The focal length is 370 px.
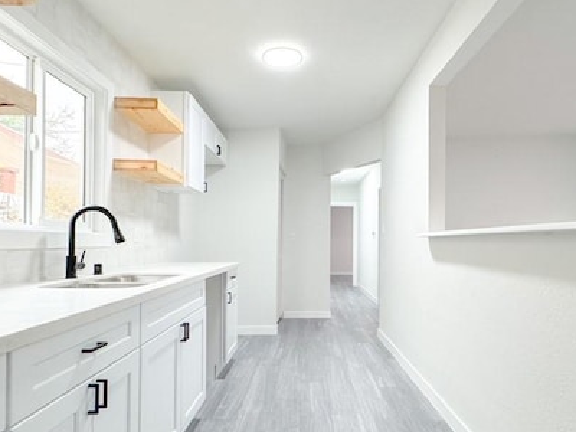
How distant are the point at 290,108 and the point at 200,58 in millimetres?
1216

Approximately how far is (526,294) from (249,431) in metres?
1.59

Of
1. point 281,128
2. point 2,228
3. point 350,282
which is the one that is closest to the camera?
point 2,228

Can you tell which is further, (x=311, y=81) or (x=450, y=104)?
(x=450, y=104)

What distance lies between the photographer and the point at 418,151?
2.73 meters

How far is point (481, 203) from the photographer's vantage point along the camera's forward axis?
5045 mm

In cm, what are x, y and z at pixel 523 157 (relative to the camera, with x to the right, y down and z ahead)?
(332, -80, 499)

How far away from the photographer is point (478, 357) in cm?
173

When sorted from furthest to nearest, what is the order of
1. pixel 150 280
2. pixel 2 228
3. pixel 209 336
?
pixel 209 336, pixel 150 280, pixel 2 228

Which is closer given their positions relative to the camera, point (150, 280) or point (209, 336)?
point (150, 280)

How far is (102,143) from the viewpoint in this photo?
240cm

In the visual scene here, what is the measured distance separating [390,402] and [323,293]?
2.81 metres

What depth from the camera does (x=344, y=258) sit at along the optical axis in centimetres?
1048

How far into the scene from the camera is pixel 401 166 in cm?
325

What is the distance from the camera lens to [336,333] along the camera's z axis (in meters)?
4.20

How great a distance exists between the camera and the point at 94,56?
233 cm

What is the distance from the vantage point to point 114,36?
2.55 meters

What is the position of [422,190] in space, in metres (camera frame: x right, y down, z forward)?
(0.98, -0.17, 2.61)

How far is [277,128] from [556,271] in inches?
141

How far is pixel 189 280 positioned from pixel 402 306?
196 cm

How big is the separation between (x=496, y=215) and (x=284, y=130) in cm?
316

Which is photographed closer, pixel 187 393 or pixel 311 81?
pixel 187 393

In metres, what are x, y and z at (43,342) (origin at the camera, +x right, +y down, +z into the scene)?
(-0.57, 0.30, 0.92)
